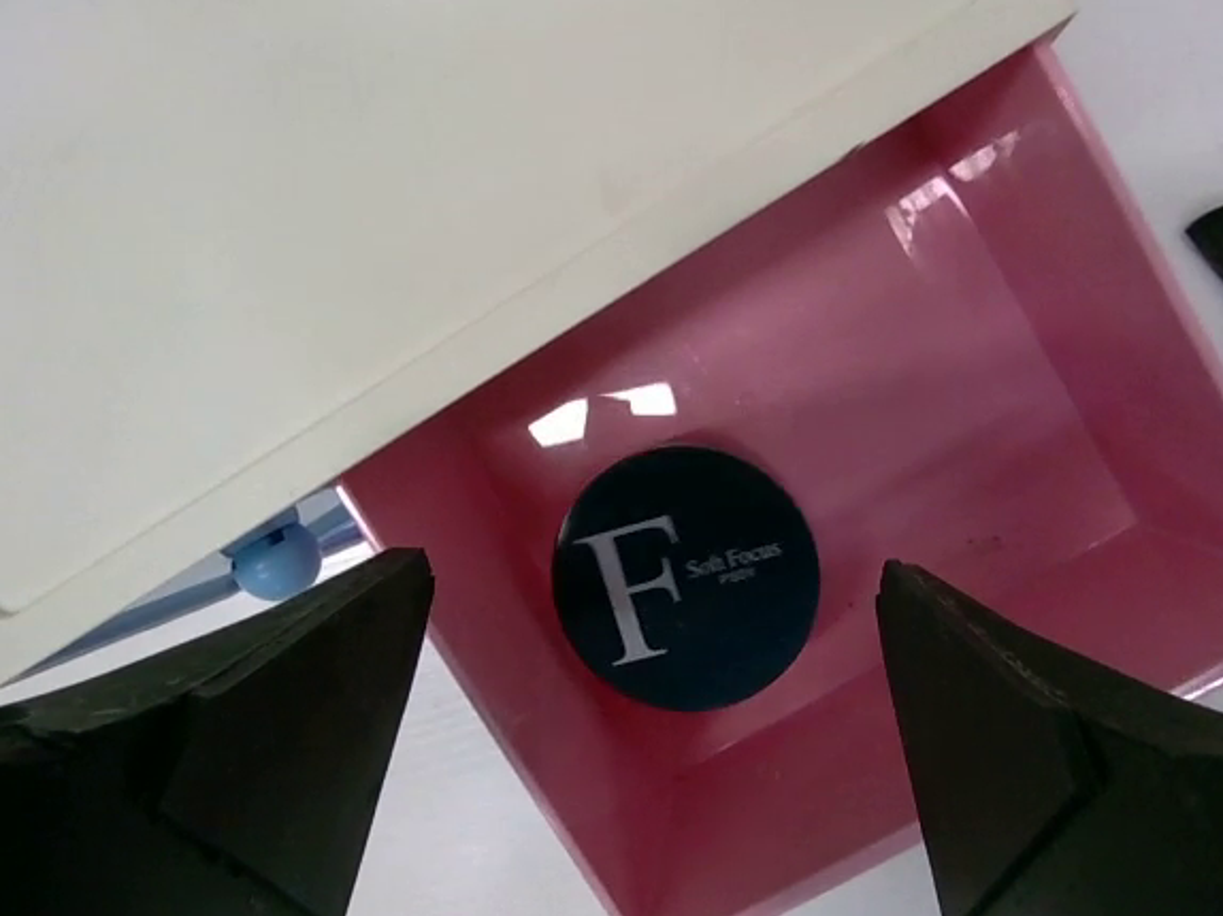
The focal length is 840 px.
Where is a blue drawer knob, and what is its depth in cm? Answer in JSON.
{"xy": [271, 565], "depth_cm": 19.3}
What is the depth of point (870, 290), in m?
0.217
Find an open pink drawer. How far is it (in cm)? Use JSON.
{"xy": [1023, 388], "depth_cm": 21.9}
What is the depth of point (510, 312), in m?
0.147
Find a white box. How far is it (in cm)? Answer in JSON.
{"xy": [427, 218], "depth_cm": 14.8}
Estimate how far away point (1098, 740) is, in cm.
7.2
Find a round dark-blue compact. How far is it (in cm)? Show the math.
Pixel: (687, 578)
Endpoints: (686, 446), (686, 712)
Apparent span = 712 - 446 = 266 px
Physical span ≈ 6.9 cm
Depth = focal length × physical span / apparent span = 840 × 6.9 / 266 = 21.8 cm
